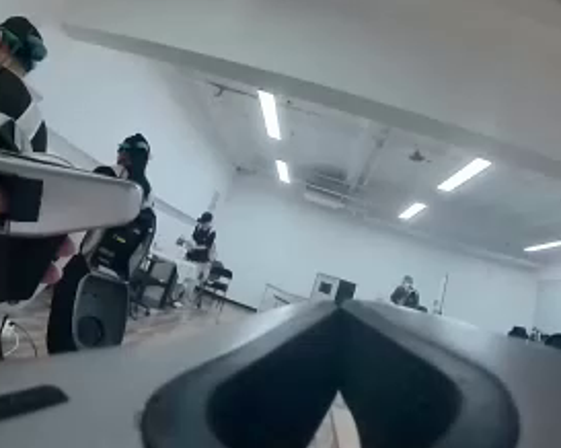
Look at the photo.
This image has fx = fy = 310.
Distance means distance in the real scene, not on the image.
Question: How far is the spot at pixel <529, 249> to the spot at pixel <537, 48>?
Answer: Around 486 centimetres.

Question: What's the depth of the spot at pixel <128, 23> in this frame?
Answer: Around 179 centimetres.

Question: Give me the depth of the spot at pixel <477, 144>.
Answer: Around 153 centimetres.

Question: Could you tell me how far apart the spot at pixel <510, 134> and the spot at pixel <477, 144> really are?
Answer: Around 20 centimetres.

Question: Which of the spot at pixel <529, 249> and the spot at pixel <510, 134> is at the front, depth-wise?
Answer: The spot at pixel <510, 134>.

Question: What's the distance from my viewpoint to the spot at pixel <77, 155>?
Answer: Around 296 centimetres.

